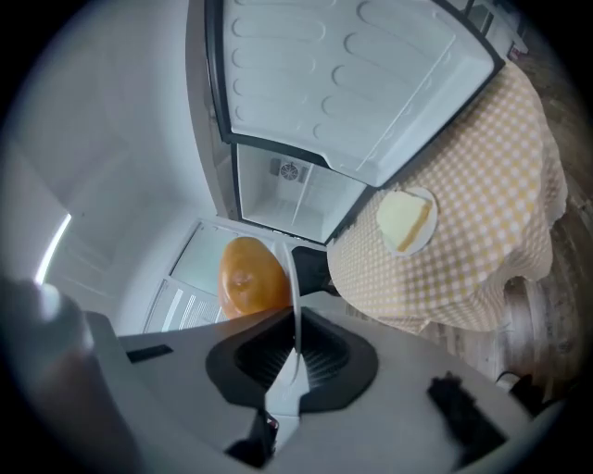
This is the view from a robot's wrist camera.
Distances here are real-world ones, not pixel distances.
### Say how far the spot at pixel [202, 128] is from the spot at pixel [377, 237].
About 169.7 cm

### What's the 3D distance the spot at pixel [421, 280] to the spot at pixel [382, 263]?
About 11.7 cm

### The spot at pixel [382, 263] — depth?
About 30.9 cm

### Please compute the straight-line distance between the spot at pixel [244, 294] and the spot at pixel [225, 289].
About 1.8 cm

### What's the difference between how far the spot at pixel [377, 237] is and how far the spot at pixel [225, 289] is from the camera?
About 24.3 cm

